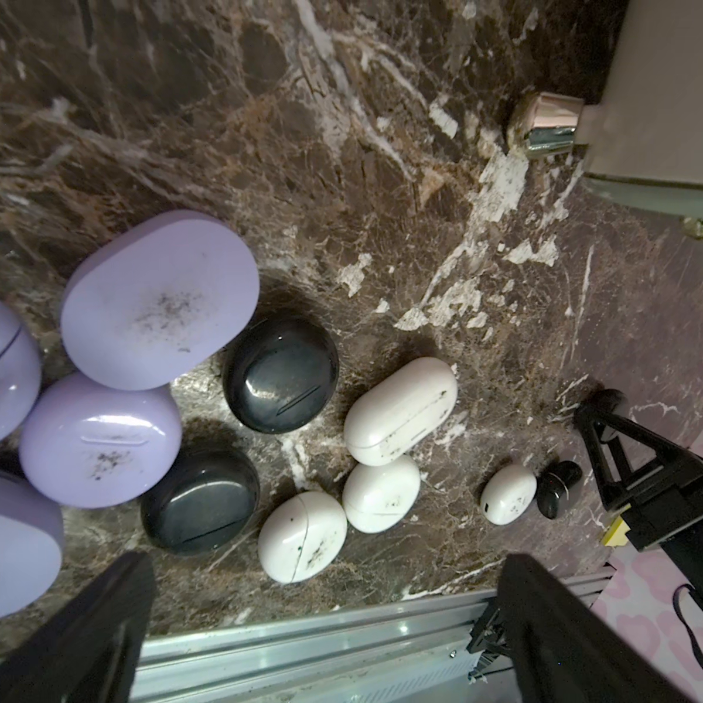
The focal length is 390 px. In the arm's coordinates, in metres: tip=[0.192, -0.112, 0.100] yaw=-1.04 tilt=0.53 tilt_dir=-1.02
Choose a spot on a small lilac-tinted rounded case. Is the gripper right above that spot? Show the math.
Small lilac-tinted rounded case: at (160, 296)
Spot straight below the gripper: (227, 411)
Offset right in the image ≈ -0.019 m
Offset up in the image ≈ 0.051 m
Image right, in the arm's axes = (cos(yaw), sin(yaw)) = (cos(-1.04), sin(-1.04)) = (0.506, -0.862)
Image up, in the arm's axes = (-sin(yaw), cos(yaw)) = (0.862, 0.506)
Move = offset right · image right + offset up · image up = -0.019 · (0.506, -0.862) + 0.051 · (0.862, 0.506) = (0.034, 0.042) m
Goal = tip + move = (0.192, -0.112) + (0.034, 0.042) = (0.226, -0.070) m
Length of the move = √(0.034² + 0.042²) = 0.054 m
Lined up (within 0.02 m)? 0.054 ≥ 0.02, so no
